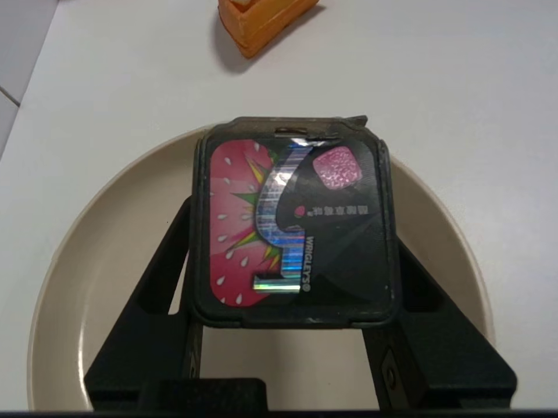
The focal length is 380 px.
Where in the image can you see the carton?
[291, 223]

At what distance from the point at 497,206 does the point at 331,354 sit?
0.391ft

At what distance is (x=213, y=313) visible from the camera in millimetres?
72

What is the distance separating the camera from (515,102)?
24.3 cm

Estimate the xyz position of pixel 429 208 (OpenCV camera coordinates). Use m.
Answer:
(0.068, 0.000, 0.179)

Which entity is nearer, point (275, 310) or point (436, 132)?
point (275, 310)

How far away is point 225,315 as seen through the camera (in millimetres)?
73

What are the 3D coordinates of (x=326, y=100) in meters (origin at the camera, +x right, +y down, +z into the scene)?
(0.031, -0.073, 0.256)

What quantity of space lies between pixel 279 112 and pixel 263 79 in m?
0.033

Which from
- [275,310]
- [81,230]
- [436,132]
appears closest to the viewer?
[275,310]

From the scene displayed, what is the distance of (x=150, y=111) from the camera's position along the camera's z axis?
277 millimetres

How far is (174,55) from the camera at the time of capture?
297 mm

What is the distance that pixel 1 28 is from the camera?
11.63 inches

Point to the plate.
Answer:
[102, 243]

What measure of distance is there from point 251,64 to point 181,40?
2.85 inches

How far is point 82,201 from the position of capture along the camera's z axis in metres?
0.255

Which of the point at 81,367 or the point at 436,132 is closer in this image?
the point at 81,367

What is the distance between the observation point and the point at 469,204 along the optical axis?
0.708 ft

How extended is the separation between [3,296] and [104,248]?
3.38 inches
